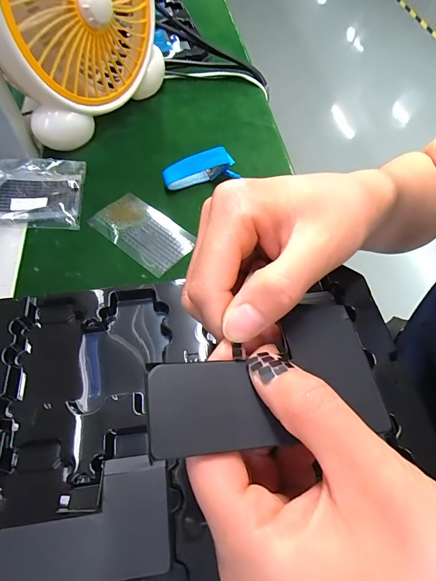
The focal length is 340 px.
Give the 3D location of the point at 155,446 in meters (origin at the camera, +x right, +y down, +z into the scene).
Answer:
(-0.020, 0.050, 0.110)

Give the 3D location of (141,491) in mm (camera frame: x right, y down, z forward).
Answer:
(-45, 118, 200)

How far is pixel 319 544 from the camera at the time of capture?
0.095 m

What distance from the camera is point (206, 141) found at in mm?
433

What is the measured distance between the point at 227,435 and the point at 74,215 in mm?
306

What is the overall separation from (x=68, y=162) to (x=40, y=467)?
1.043 feet

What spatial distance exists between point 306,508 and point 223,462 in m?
0.028

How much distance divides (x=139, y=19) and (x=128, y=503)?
48.8 cm

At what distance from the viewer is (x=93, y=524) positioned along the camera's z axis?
19.1 centimetres

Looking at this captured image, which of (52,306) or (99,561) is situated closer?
(99,561)

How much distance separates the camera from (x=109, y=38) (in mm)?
376

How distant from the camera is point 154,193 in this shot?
1.243ft

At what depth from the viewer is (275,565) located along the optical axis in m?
0.092

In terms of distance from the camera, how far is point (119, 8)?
1.207 feet

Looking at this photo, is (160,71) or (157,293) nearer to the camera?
(157,293)

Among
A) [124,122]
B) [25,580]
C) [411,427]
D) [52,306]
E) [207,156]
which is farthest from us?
[124,122]

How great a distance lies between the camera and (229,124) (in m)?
0.446

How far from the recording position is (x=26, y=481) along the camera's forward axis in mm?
203

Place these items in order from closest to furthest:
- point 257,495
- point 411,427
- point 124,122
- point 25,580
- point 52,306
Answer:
point 257,495 → point 25,580 → point 411,427 → point 52,306 → point 124,122

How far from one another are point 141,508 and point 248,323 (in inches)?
5.47

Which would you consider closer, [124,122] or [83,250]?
[83,250]

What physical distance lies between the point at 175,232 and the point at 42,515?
0.249m

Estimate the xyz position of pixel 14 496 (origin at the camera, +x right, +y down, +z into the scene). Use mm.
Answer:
(-119, 120, 199)
